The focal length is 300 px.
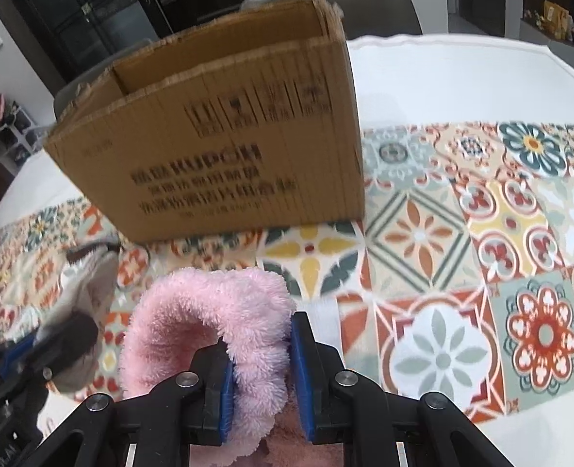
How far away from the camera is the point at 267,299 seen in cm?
10.1

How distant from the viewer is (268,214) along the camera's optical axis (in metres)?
0.239

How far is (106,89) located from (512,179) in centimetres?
42.4

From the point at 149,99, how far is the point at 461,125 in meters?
0.315

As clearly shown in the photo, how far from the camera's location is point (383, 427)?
0.058 metres

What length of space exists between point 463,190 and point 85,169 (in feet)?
1.058

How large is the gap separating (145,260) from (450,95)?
0.421 m

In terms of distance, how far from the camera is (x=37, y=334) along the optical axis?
0.105 metres

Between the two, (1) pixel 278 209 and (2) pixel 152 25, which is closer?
(1) pixel 278 209

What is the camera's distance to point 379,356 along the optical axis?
183 millimetres

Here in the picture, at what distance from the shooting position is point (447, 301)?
191 millimetres

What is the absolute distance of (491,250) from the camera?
0.201 metres

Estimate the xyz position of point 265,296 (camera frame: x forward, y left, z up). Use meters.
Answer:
(0.101, 0.007, -0.022)

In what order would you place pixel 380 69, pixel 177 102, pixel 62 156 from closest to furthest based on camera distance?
pixel 177 102, pixel 62 156, pixel 380 69

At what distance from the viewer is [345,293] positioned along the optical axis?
21.5cm

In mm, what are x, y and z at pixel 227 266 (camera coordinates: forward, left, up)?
(253, 51, -28)

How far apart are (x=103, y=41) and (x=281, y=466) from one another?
184.9cm

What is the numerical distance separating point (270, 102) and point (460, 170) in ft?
0.668

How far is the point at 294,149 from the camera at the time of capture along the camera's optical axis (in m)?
0.182

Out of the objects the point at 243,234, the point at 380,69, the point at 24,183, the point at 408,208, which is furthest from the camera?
the point at 24,183

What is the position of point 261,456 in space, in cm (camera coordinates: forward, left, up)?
(15.2, 1.3, -14.2)

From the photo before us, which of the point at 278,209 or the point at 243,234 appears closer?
the point at 278,209
